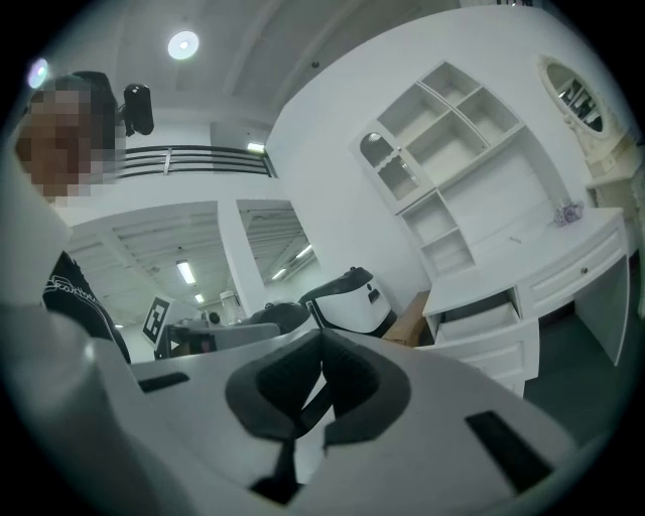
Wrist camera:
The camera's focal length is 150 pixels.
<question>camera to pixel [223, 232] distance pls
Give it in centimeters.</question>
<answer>Somewhere near 141.7 cm.</answer>
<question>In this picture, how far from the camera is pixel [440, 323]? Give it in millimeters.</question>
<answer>That's 646 mm.</answer>
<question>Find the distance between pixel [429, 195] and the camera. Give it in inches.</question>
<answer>Somewhere near 29.2 in.</answer>
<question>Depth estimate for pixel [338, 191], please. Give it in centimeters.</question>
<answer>It's 150.8 cm away.</answer>
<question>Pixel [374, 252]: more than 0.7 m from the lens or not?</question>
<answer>yes</answer>
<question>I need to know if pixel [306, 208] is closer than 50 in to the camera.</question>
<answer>no</answer>
